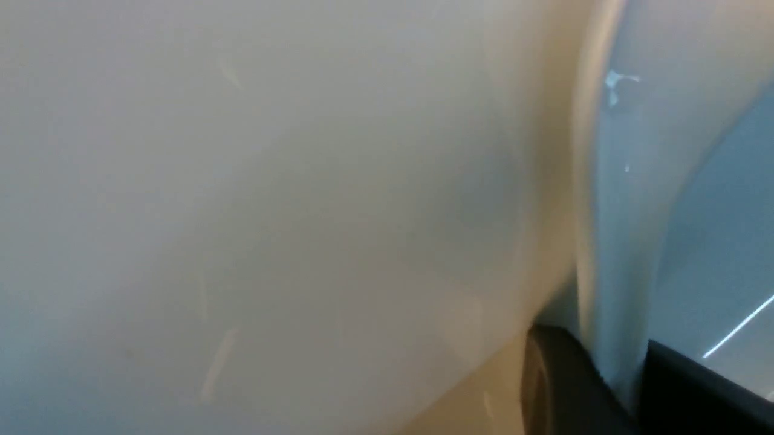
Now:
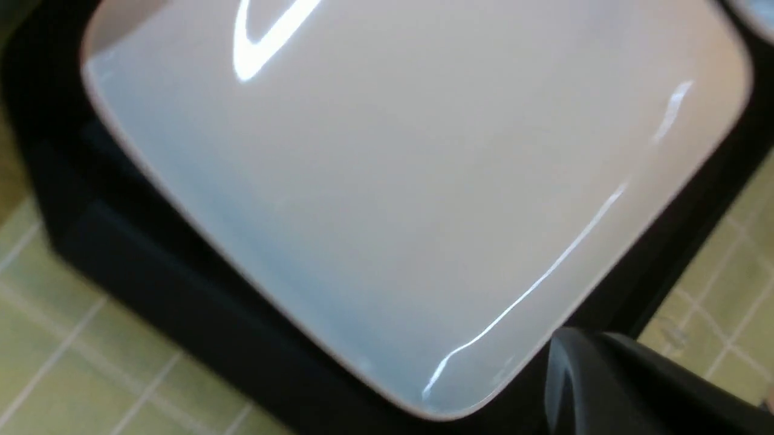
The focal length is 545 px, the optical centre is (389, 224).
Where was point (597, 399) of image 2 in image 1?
on the gripper
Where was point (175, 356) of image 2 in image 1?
out of view
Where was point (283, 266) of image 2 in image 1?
out of view
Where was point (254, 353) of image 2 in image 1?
out of view
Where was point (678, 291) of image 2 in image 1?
out of view
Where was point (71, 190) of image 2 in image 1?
out of view
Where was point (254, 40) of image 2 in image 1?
out of view
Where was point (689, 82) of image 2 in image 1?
out of view
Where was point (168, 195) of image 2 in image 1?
out of view
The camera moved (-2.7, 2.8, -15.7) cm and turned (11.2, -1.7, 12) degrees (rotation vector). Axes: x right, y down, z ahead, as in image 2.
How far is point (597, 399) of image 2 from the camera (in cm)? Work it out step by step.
In image 1: it moves with the camera, so can't triangulate
Depth: about 7.7 cm
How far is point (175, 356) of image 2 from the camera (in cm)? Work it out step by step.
In image 1: out of view, so can't triangulate
Depth: about 23.6 cm
